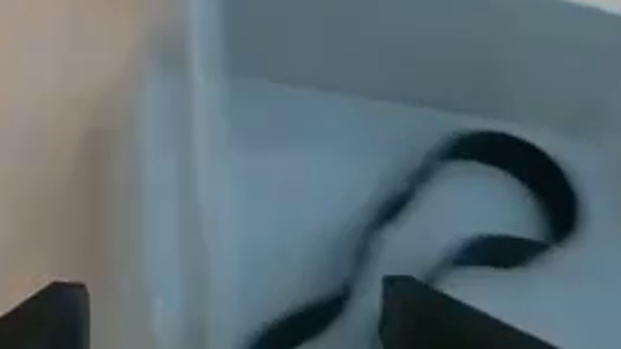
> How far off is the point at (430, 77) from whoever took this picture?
approx. 0.23 meters
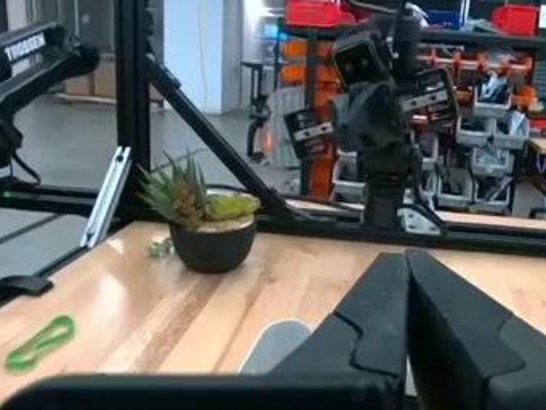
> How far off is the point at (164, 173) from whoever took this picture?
approx. 0.62 meters
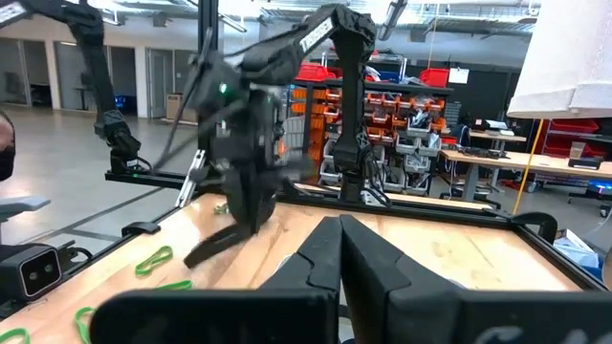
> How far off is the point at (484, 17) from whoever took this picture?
approx. 4.19 meters
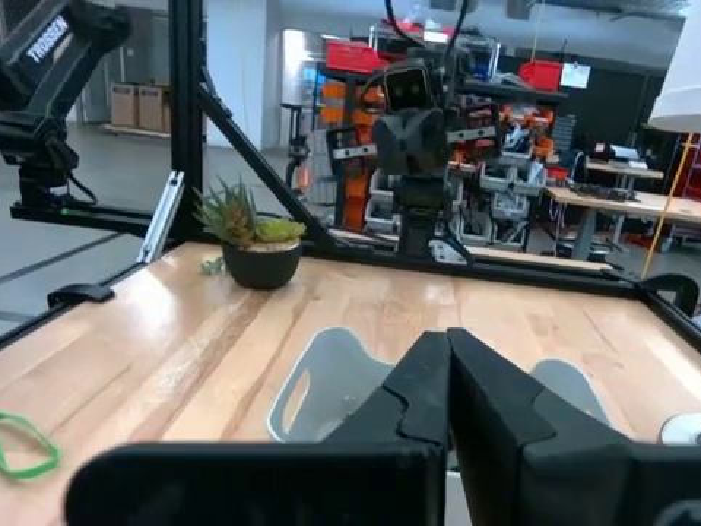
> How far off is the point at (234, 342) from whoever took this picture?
approx. 0.48 meters
